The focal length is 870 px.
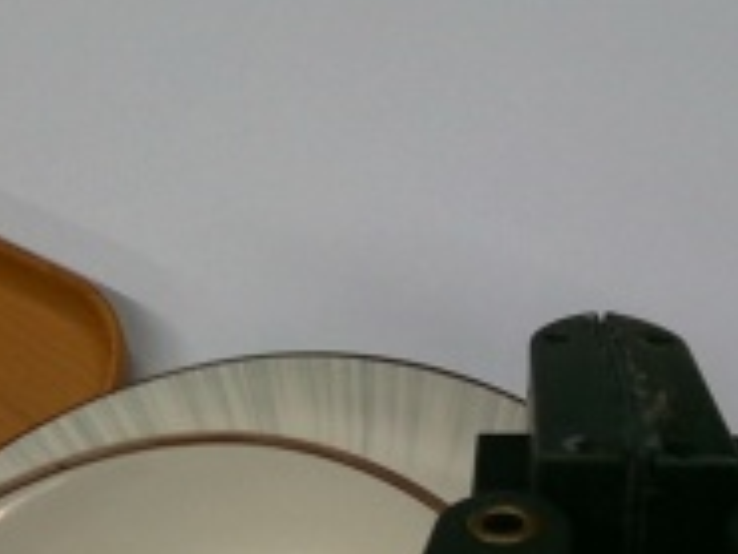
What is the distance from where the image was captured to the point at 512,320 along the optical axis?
22.5cm

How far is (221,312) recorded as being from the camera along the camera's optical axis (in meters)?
0.24

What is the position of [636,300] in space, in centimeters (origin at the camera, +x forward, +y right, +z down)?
(22.3, 7.1, 0.6)

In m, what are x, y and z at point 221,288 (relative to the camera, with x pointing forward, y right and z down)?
(0.244, -0.038, 0.004)

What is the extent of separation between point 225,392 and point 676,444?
0.13m

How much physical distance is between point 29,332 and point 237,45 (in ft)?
0.41

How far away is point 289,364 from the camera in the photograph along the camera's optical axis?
0.622 ft

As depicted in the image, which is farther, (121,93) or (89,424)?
(121,93)

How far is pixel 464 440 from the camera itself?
18.0 centimetres

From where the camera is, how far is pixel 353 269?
24.2 cm

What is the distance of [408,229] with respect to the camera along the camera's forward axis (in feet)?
0.81

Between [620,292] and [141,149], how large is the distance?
0.498 feet

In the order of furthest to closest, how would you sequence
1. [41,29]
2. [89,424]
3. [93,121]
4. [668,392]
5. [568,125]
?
[41,29], [93,121], [568,125], [89,424], [668,392]

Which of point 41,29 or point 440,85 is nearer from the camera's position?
point 440,85

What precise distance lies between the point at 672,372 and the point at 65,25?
0.932ft

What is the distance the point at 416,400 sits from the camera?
0.604ft

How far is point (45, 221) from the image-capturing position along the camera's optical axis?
0.27 m

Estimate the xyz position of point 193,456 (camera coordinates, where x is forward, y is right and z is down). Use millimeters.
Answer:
(131, -25, 26)

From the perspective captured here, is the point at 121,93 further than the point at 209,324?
Yes

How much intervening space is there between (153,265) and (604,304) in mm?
124

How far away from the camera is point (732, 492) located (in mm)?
76

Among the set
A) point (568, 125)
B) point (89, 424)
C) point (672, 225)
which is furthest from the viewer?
point (568, 125)

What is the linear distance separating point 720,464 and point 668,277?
6.26 inches
